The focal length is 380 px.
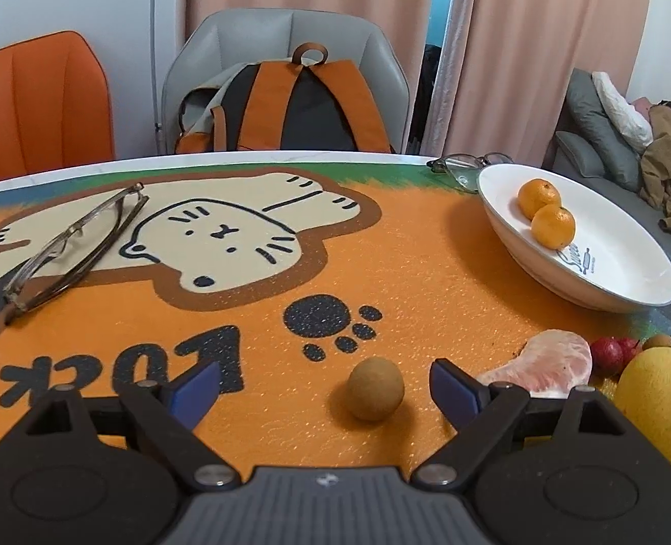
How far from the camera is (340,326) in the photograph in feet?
0.663

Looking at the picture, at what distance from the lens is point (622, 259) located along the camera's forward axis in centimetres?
28.8

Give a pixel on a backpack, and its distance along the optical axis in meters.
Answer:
(289, 102), 0.587 meters

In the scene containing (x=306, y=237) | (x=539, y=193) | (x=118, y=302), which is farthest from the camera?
(x=539, y=193)

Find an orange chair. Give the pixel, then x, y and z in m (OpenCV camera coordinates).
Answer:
(19, 107), at (-0.704, -0.372, 0.565)

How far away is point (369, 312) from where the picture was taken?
0.697ft

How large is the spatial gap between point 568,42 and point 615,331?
1952 mm

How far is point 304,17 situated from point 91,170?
23.13 inches

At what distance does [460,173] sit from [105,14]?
86.3 cm

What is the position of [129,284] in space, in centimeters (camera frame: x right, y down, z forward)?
(-12.3, 0.7, 20.4)

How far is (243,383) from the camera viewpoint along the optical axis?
16.6 cm

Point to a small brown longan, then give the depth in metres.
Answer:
(376,389), 0.150 metres

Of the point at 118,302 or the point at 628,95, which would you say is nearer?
the point at 118,302

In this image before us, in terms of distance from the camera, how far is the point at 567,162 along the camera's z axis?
5.520 feet

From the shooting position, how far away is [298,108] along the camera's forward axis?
1.924ft

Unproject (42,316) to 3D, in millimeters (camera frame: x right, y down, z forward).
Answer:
(-172, 26, 172)

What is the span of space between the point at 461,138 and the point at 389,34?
59.7 centimetres

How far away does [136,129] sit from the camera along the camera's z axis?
801 mm

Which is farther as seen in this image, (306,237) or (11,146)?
(11,146)

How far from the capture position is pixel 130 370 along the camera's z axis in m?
0.159
